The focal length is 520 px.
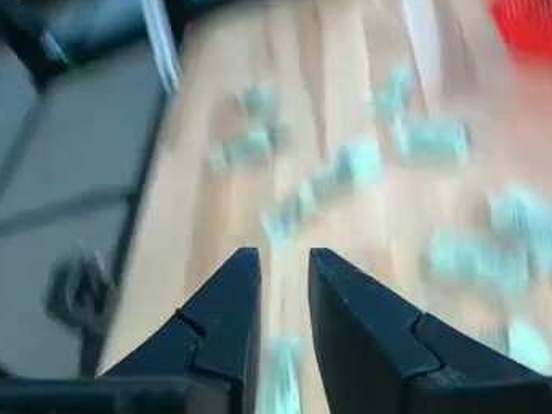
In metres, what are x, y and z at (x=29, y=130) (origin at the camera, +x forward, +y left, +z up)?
(2.615, 1.279, 0.399)

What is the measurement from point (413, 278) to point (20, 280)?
1794mm

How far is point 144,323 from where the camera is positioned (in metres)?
0.408

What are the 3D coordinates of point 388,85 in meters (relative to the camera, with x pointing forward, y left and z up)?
(0.460, -0.098, 0.107)

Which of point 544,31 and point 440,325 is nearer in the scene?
point 440,325

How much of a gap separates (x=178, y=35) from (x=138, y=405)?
2.346 ft

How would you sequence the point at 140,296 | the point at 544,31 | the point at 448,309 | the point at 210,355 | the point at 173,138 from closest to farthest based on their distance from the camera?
the point at 210,355 → the point at 448,309 → the point at 544,31 → the point at 140,296 → the point at 173,138

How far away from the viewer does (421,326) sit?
0.243 ft

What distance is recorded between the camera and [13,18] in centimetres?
66.2

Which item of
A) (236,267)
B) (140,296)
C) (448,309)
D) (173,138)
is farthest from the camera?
(173,138)

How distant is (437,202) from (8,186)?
2.375 m

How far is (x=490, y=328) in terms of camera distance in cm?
30.2

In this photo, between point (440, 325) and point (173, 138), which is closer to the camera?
point (440, 325)

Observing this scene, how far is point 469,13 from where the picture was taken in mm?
476

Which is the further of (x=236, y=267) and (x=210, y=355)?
(x=236, y=267)

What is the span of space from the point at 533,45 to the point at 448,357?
399mm

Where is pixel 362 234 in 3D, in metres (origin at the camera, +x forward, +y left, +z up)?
(0.376, -0.061, -0.019)

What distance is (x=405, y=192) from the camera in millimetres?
384

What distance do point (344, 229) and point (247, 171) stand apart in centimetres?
12.1

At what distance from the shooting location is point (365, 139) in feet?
1.413

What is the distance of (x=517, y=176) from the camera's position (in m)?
0.354

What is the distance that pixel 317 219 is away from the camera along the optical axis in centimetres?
40.1
